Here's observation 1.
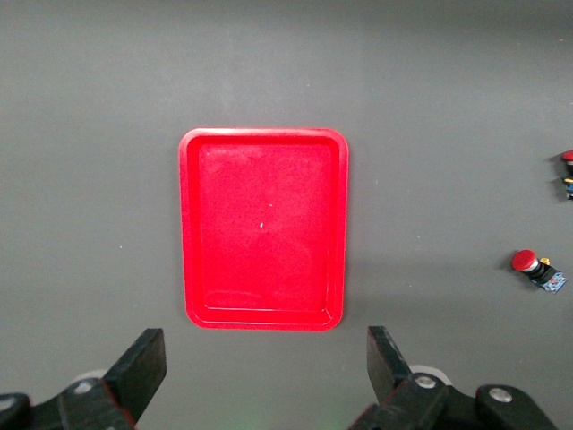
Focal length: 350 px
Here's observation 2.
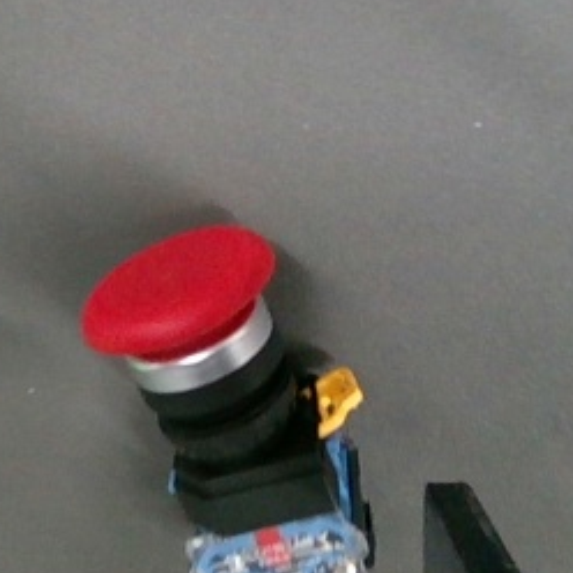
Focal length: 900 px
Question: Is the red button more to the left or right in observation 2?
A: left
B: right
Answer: A: left

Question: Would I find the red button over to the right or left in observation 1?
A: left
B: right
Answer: B: right

